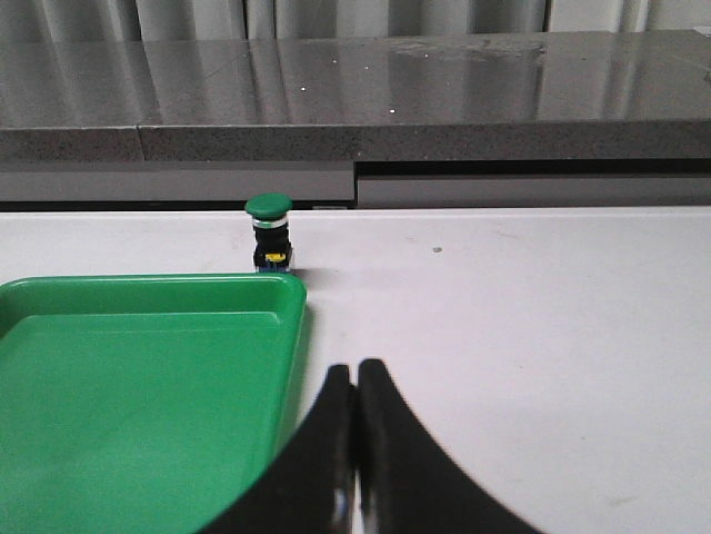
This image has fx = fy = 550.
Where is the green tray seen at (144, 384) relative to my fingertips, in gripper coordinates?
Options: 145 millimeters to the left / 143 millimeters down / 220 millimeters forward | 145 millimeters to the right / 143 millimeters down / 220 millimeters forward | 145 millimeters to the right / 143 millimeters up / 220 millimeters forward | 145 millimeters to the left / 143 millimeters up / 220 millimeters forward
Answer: 145 millimeters to the left / 143 millimeters down / 220 millimeters forward
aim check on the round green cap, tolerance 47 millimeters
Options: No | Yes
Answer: No
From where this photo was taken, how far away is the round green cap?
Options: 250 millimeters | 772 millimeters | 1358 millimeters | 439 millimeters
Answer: 439 millimeters
